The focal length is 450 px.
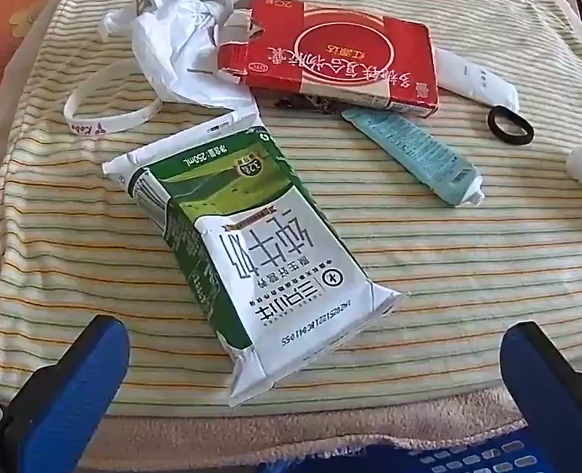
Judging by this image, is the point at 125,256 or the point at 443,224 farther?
the point at 443,224

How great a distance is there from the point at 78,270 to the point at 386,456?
0.384 meters

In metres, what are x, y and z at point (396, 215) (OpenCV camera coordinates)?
(0.062, -0.012, 0.260)

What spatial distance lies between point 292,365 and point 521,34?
1.399 feet

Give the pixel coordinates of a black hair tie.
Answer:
(511, 126)

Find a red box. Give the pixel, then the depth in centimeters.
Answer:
(331, 55), 27.9 centimeters

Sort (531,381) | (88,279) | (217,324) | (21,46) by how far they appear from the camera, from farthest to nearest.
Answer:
(21,46) → (88,279) → (217,324) → (531,381)

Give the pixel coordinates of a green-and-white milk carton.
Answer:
(250, 253)

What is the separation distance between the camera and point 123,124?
26.0 cm

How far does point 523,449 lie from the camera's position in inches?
10.99

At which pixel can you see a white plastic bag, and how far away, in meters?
[177, 26], 0.264 meters

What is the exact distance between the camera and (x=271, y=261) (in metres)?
0.208

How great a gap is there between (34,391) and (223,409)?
12.5 centimetres

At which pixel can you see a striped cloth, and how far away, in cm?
(455, 260), 25.2 cm

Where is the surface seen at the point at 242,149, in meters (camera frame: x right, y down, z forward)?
(-0.026, -0.046, 0.236)

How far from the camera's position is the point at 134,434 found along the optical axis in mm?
184

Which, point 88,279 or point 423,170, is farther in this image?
point 423,170

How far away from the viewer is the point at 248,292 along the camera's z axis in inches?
7.68

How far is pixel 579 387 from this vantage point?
0.073 m

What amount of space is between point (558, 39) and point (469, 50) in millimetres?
179

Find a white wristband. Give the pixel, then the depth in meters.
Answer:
(112, 107), 0.269 meters

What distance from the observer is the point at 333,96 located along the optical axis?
27.9 cm

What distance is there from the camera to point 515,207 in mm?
275
